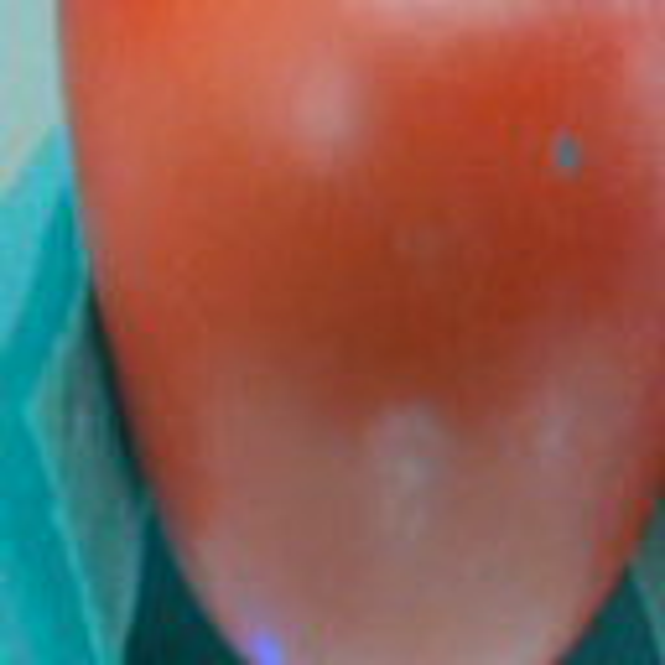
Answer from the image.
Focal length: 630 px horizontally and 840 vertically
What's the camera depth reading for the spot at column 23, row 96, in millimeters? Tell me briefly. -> 161 mm from the camera.
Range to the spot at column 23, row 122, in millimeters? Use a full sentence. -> The camera is 163 mm from the spot at column 23, row 122.
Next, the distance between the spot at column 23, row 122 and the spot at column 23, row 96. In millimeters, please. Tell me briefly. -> ~5 mm
